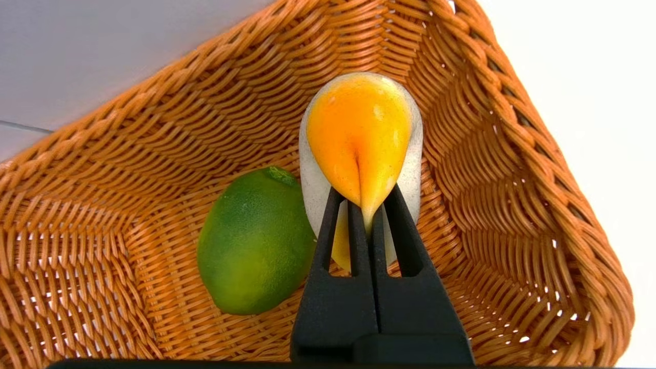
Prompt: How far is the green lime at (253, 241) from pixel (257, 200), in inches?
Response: 0.8 in

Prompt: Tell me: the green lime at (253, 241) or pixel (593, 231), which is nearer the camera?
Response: pixel (593, 231)

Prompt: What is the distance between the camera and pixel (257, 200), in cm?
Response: 16.6 cm

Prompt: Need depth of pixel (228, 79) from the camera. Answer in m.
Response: 0.169 m

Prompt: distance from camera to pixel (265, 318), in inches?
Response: 8.9 in

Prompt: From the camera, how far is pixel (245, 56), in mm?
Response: 161 mm

